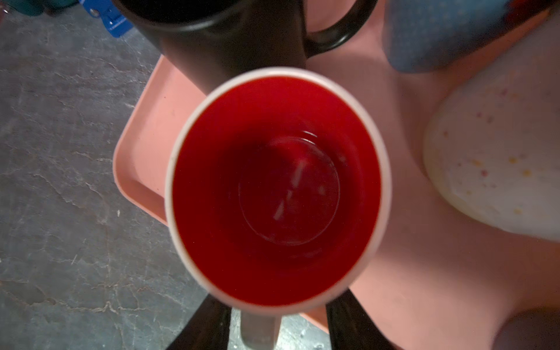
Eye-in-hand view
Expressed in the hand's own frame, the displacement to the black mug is 1.9cm left, 9.5cm up and 2.4cm forward.
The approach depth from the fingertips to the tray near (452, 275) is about 2.3cm.
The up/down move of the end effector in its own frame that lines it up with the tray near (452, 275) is 2.8cm down.
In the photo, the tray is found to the right of the gripper.
